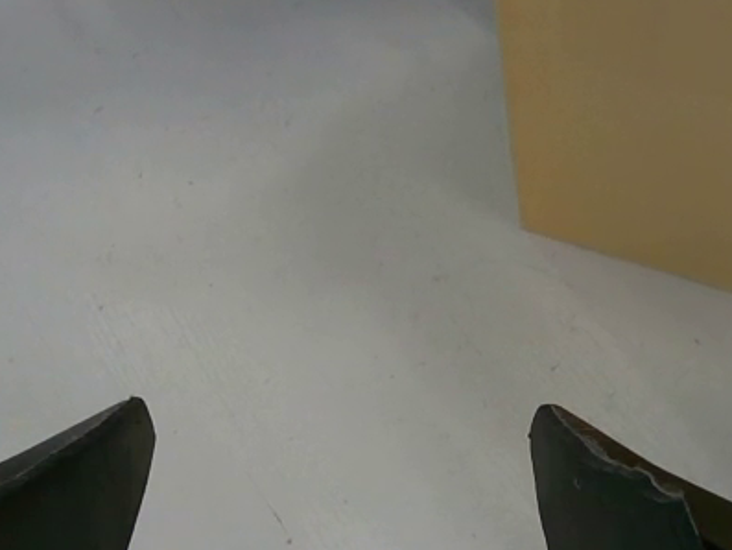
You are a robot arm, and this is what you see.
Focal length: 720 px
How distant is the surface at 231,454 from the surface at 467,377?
5 inches.
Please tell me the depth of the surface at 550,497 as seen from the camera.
5 inches.
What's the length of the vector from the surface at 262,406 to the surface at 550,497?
11 inches.
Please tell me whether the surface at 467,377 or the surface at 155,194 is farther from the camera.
The surface at 155,194.
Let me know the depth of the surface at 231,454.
15 inches.
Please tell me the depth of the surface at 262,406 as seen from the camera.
15 inches.
